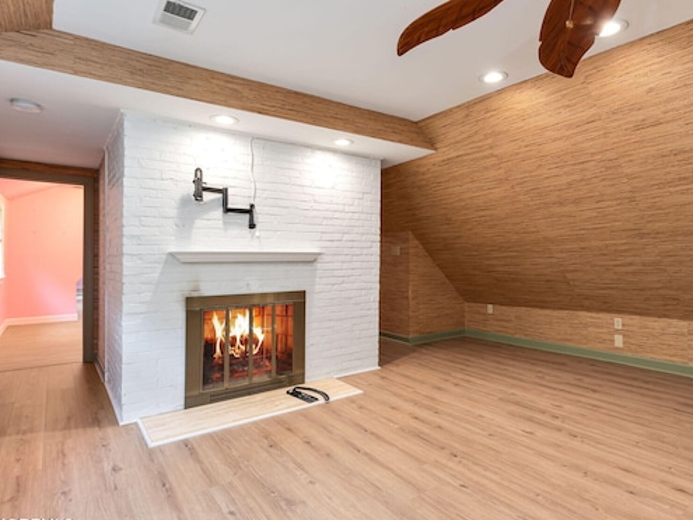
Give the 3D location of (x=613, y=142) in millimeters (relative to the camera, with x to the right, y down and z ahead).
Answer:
(2128, -936, 3285)

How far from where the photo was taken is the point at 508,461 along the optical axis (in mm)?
2699

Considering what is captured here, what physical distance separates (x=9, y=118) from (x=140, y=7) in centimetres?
201

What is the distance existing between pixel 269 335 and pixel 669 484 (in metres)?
3.24

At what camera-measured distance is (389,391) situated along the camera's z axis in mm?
4133

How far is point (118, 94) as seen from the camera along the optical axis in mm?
3153

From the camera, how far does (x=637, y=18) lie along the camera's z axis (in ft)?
7.95

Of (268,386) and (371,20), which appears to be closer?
(371,20)

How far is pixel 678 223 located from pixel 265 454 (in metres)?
3.81

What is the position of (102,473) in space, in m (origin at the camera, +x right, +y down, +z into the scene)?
(-1.44, 1.27, 2.77)

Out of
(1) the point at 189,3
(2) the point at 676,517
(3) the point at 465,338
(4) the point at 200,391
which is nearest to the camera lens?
(2) the point at 676,517

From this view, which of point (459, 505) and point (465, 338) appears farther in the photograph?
point (465, 338)

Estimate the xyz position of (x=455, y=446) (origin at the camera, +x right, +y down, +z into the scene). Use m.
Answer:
(0.75, 1.27, 2.94)

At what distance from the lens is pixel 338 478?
8.50 feet

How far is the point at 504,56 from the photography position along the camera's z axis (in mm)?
2940

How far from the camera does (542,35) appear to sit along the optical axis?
1556 mm

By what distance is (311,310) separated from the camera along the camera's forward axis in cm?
446

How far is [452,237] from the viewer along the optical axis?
575cm

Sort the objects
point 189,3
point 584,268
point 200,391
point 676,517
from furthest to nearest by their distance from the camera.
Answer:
1. point 584,268
2. point 200,391
3. point 189,3
4. point 676,517

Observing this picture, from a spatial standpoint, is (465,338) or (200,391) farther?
(465,338)

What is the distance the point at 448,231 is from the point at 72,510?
15.1 ft

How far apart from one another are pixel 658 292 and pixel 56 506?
524 cm

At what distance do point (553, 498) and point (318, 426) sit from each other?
170 centimetres
